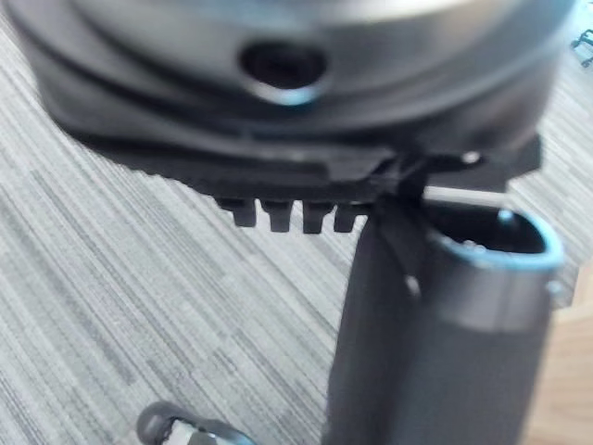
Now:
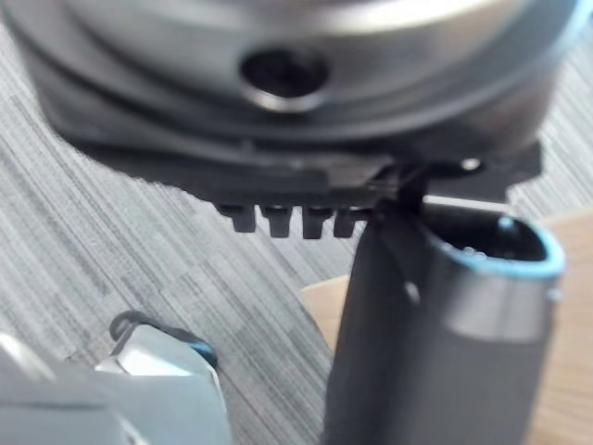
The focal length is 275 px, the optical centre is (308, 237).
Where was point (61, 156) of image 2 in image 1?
[83, 228]
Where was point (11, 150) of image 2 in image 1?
[29, 226]
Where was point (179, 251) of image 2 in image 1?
[210, 322]
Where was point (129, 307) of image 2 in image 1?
[157, 397]
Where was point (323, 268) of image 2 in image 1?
hidden
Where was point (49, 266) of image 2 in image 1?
[66, 354]
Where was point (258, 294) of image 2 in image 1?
[301, 365]
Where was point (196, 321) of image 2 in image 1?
[234, 407]
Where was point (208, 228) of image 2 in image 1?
[240, 292]
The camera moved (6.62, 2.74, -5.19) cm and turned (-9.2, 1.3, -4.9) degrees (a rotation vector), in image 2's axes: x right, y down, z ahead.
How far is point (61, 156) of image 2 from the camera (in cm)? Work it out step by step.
In image 1: (83, 228)
Lens distortion: small
Without the rotation = (83, 228) rotated by (9.2, -1.3, 4.9) degrees = (70, 162)
Parallax in x = 70 - 61 = 9 px, too small to triangulate
Depth ≈ 52.0 cm
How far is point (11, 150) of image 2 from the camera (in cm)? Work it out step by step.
In image 1: (29, 226)
Lens distortion: too large to triangulate
Depth ≈ 49.4 cm
